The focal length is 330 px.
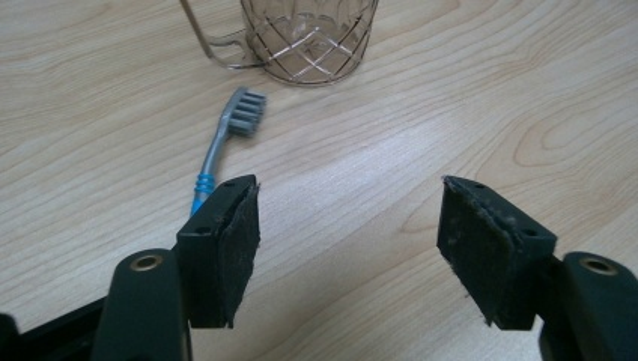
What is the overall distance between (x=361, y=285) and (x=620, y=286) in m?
0.089

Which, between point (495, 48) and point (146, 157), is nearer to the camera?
point (146, 157)

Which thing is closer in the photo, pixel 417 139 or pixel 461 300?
pixel 461 300

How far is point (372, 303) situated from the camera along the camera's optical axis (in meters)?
0.132

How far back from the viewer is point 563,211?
15.8 centimetres

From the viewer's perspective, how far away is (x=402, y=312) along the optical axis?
131 mm

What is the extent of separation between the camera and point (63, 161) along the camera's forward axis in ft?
0.510

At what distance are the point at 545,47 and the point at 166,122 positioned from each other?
0.244m

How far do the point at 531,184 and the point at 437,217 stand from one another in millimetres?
56

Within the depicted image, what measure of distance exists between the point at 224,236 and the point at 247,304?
0.070 meters

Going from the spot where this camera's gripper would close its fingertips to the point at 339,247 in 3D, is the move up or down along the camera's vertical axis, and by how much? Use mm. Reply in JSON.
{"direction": "down", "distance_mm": 22}

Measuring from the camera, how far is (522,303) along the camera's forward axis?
67mm

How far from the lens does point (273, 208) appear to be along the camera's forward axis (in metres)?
0.150

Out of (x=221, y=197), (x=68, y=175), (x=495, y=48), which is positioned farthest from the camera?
(x=495, y=48)

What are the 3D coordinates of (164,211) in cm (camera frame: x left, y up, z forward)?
(6.9, -1.4, 14.6)

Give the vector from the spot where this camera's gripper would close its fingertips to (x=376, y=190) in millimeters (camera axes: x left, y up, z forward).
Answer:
(-18, 3, 44)

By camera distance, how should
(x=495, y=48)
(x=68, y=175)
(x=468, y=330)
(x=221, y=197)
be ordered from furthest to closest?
(x=495, y=48)
(x=68, y=175)
(x=468, y=330)
(x=221, y=197)

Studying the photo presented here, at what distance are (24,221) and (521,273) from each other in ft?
0.604

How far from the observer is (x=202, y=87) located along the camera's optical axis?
183mm

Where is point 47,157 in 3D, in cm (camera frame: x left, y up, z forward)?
(13.1, 1.1, 15.6)

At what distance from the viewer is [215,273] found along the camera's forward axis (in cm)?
6.8

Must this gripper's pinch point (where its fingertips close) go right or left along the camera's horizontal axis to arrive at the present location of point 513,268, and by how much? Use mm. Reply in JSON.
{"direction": "right", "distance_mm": 30}

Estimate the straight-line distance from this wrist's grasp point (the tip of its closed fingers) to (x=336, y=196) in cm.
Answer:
4.1

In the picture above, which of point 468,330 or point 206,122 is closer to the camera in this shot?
point 468,330

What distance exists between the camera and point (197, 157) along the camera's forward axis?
0.161m

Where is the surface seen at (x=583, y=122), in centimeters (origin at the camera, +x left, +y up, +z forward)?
(-15.2, 3.4, 18.7)

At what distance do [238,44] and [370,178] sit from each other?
0.110 metres
